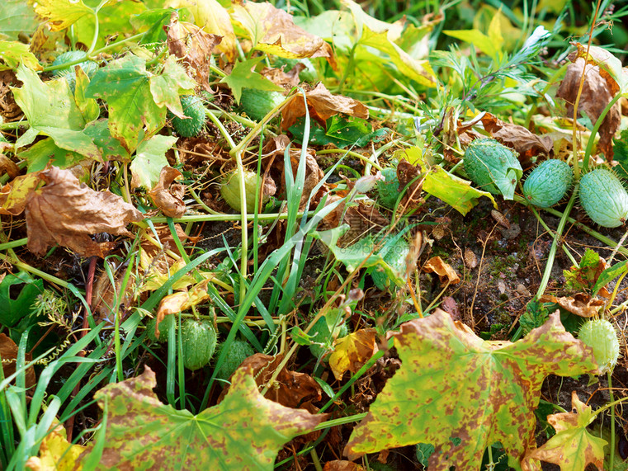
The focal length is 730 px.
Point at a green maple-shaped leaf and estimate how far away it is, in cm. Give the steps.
Pixel: (129, 99)
Endpoints: (115, 60), (137, 145)
Apparent span = sqrt((137 - 115)^2 + (145 - 60)^2) = 88 px
True span: about 6.2 cm
Distance = focal length * true span / apparent span = 730 * 6.2 / 88 = 51.4 cm
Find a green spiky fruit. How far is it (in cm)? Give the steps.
Pixel: (493, 167)
Endpoints: (469, 145), (514, 188)
Apparent span = sqrt((514 - 469)^2 + (188 - 145)^2) = 62 px
True span: about 4.8 cm
Distance = focal length * true span / apparent span = 730 * 4.8 / 62 = 56.5 cm
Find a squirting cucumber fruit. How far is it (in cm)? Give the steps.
Pixel: (604, 198)
Endpoints: (589, 171), (620, 224)
Apparent span = sqrt((620 - 589)^2 + (224 - 171)^2) = 61 px
True span: about 4.6 cm
Distance = focal length * true span / apparent span = 730 * 4.6 / 61 = 55.0 cm
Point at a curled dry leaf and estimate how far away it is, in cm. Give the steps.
Pixel: (74, 215)
Endpoints: (25, 209), (141, 219)
Apparent span = sqrt((141 - 25)^2 + (219 - 209)^2) = 116 px
True span: about 7.8 cm
Distance = focal length * true span / apparent span = 730 * 7.8 / 116 = 49.1 cm
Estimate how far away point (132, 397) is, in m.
0.446
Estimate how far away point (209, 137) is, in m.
0.599
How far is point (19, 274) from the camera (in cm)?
51.4
